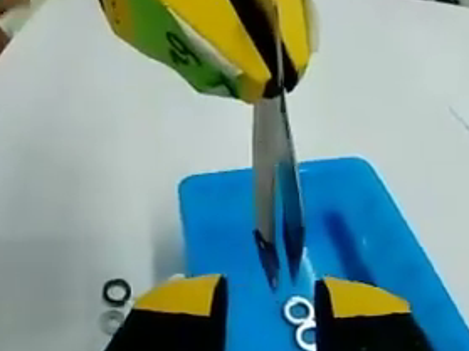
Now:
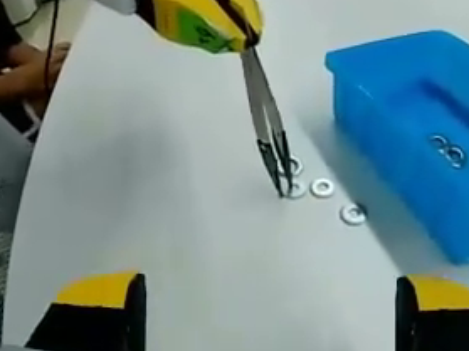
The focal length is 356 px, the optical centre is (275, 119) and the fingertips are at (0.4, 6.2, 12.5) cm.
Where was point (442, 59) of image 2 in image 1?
[353, 196]
